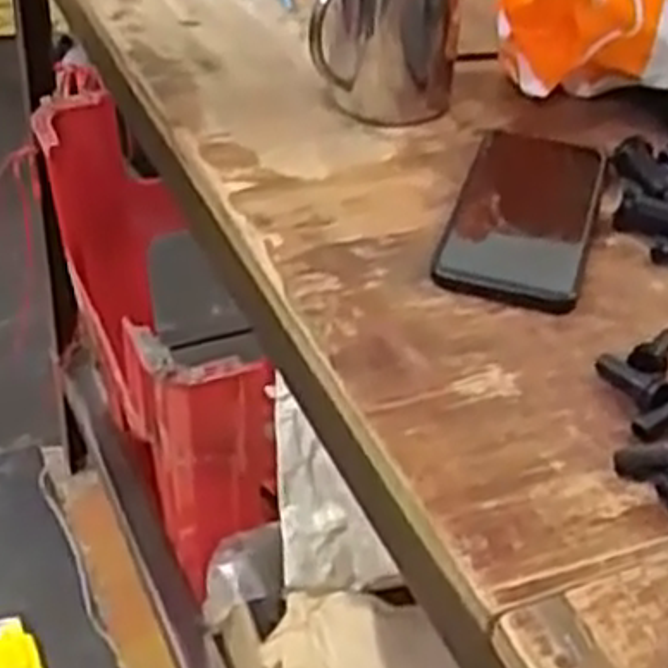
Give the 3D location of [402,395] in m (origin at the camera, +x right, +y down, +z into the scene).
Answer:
(0.030, 0.027, 0.525)

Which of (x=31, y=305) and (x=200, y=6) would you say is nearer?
(x=200, y=6)

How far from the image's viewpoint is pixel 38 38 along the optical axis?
3.740 ft

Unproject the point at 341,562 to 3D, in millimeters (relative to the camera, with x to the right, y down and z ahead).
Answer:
(6, 163, 847)

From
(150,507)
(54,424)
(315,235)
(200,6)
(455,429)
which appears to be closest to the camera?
(455,429)

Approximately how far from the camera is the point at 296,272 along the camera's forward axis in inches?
23.23

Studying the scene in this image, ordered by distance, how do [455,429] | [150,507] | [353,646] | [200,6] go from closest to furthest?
[455,429], [200,6], [353,646], [150,507]

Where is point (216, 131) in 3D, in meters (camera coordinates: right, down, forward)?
(-0.069, -0.119, 0.690)

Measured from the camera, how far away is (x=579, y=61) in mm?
708

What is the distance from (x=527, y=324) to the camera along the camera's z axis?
57.1 centimetres

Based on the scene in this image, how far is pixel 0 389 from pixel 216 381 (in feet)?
2.306

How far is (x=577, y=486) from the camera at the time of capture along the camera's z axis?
0.488 metres

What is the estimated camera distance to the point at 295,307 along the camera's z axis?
22.43 inches

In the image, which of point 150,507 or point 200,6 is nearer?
point 200,6

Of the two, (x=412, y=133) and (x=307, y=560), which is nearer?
(x=412, y=133)

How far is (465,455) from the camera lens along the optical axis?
19.57 inches

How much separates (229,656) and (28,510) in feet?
1.445

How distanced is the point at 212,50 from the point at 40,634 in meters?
0.769

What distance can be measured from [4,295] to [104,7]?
2.807 ft

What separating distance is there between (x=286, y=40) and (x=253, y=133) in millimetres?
130

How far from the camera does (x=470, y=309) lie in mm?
577

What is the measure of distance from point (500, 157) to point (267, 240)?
18.5 centimetres

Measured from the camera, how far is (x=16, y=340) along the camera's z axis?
1.546m
